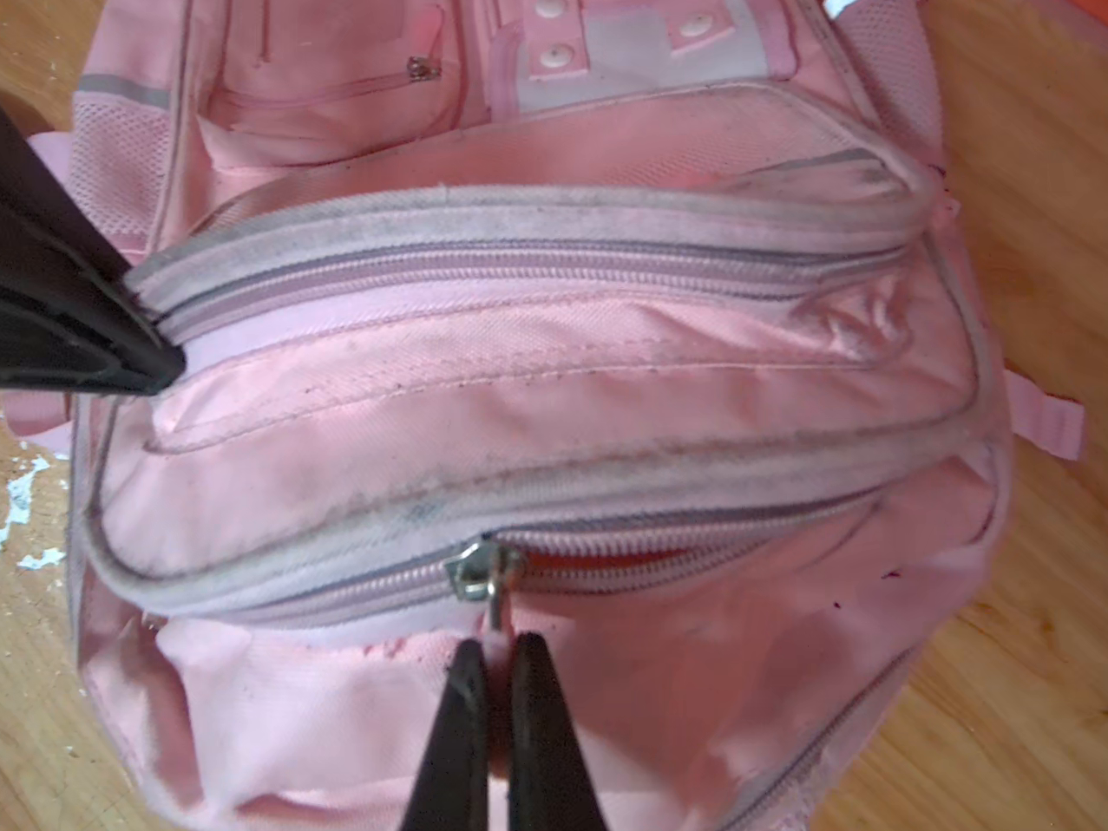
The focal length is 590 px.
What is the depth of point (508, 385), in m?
0.122
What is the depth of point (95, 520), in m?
0.137
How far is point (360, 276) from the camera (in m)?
0.124
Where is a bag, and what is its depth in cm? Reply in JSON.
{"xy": [580, 283], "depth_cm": 12.5}
